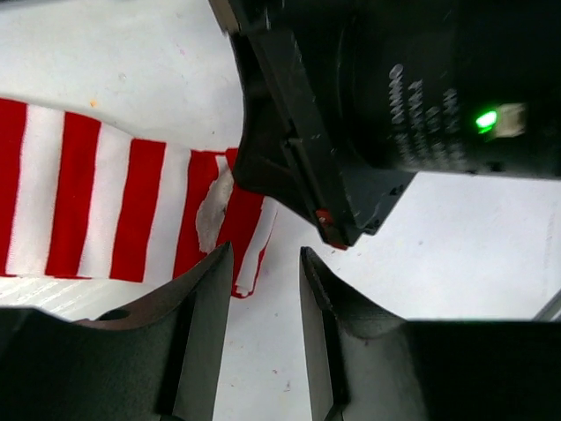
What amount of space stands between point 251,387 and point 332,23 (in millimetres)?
204

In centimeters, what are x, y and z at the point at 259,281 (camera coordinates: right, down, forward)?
(-1.3, 4.4, 21.7)

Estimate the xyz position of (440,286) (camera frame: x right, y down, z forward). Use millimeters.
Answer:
(132, 63, 283)

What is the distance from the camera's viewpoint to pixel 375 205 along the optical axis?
0.120m

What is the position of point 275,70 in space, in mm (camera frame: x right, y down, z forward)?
(-1, -37, 92)

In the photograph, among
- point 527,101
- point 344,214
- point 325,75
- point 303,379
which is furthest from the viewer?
point 303,379

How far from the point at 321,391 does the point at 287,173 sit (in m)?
0.105

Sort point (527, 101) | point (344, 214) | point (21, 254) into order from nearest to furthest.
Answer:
point (527, 101)
point (344, 214)
point (21, 254)

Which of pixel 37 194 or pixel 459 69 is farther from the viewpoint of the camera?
pixel 37 194

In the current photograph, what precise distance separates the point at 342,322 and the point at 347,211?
0.161ft

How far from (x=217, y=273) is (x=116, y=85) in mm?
132

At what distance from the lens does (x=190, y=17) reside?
202 mm

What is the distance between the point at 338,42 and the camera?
91 mm

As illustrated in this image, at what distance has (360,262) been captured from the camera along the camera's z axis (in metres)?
0.250

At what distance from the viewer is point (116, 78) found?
185 millimetres

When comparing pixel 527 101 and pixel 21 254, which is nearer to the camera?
pixel 527 101

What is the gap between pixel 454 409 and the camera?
0.029 meters

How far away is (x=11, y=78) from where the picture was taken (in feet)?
0.543

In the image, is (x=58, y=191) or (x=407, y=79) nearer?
(x=407, y=79)

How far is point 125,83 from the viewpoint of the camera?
0.187 metres

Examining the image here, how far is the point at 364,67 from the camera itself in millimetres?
90

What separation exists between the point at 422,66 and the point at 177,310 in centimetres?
8.0

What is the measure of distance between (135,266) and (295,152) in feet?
0.370
